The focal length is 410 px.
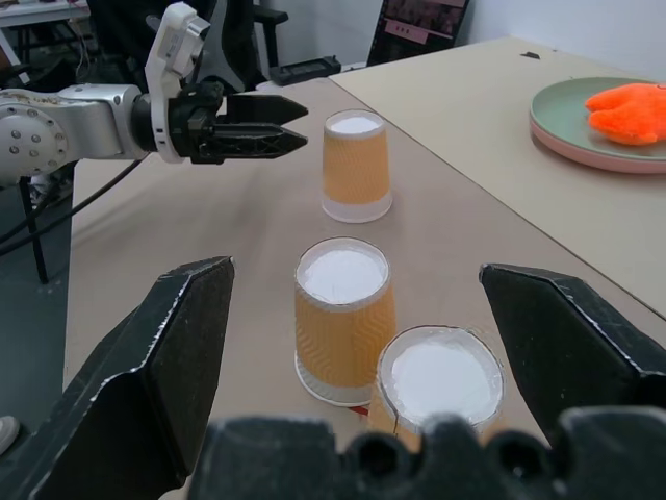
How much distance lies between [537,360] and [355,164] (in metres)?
0.290

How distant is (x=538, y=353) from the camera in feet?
0.261

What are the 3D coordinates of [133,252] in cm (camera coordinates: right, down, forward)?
(-17.6, 0.4, 37.1)

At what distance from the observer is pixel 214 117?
13.18 inches

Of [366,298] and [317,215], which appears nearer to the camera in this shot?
[366,298]

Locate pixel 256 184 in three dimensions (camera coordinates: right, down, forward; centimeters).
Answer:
(-7.8, -7.0, 45.1)

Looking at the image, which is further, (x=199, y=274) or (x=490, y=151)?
(x=490, y=151)

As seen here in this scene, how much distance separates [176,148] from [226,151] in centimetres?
4.3

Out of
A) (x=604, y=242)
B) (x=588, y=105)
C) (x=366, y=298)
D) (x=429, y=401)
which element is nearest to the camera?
(x=429, y=401)

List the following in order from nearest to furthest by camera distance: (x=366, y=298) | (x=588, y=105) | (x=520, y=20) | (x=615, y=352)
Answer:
(x=615, y=352) → (x=366, y=298) → (x=588, y=105) → (x=520, y=20)

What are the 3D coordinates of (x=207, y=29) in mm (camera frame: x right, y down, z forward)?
(-90, -164, 305)

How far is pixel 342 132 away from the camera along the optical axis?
344mm

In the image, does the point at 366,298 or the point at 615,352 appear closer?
the point at 615,352

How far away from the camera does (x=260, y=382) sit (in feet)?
0.872

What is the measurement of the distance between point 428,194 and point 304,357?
9.69 inches

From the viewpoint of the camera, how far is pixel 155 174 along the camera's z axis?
1.559 ft

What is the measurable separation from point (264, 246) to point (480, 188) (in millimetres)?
230

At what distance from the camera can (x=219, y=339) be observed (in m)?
0.087

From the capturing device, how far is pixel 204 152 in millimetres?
330

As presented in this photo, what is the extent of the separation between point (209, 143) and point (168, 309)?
11.04 inches

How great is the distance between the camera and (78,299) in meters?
0.329

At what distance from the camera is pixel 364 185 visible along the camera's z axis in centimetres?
36.5

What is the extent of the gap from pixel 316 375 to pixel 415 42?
37.39 inches
